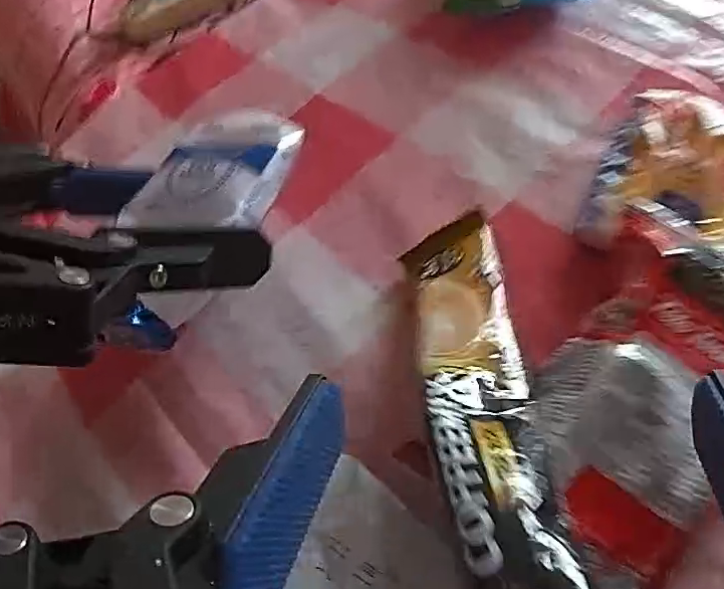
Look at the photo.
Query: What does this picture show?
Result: Black gripper parts with blue pads are seen over a red-and-white checked cloth scattered with shiny wrappers and packets, including a black and gold one.
Query: Give me the direct distance from the spot at pixel (451,426) to the point near (490,466).
Result: Best guess: 0.015 m.
Query: Give me the range from the camera to the spot at pixel (586,416).
Result: Around 0.144 m.
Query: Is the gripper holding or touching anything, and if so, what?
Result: It seems to have a clear and blue plastic packet at one side.
Query: Measured from the camera, is the spot at pixel (219,409) farther than the point near (490,466)? Return a boolean.
Result: True
Query: camera to the spot at pixel (601,17) distance pls
Result: Depth: 0.264 m.
